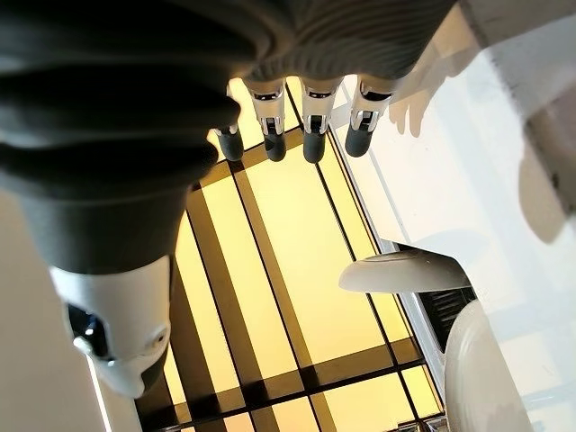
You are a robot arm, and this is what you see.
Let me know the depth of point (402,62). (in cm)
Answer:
around 8.0 centimeters
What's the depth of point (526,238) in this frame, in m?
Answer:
around 0.085 meters
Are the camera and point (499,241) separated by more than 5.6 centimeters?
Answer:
yes
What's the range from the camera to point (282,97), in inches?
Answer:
around 5.3 inches
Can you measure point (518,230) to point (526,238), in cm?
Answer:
around 0.4 centimeters
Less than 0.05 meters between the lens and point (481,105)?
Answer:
no
